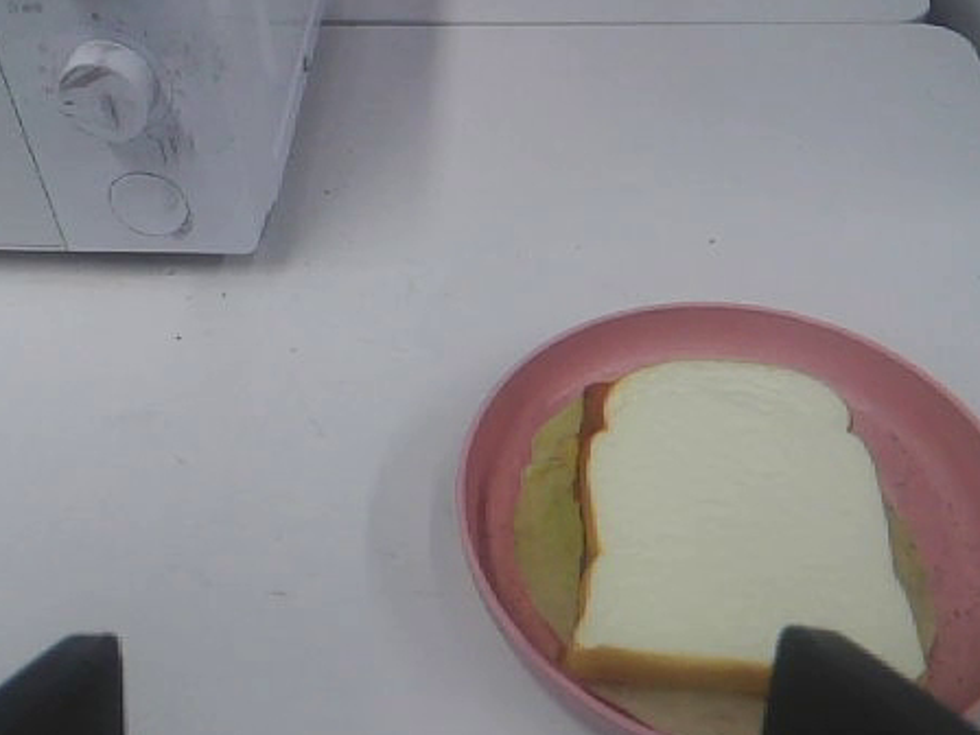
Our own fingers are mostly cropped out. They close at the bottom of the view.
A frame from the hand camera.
7 in forward along the gripper axis — would that still leave it short of the round pink plate at (499, 491)? Write 1 for yes and 0 for no.
1

How far do I shift left or right to line up with the sandwich at (727, 517)?
Around 4.0 in to the right.

how far left-right is the round pink plate at (499, 491) relative to the hand
1.1 in to the right to line up with the round pink plate at (499, 491).

